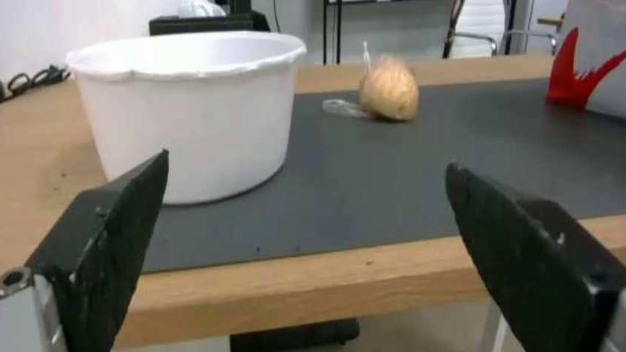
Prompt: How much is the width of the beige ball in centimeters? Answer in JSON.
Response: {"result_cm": 7.5}

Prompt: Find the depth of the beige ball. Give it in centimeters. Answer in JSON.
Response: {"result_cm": 47.5}

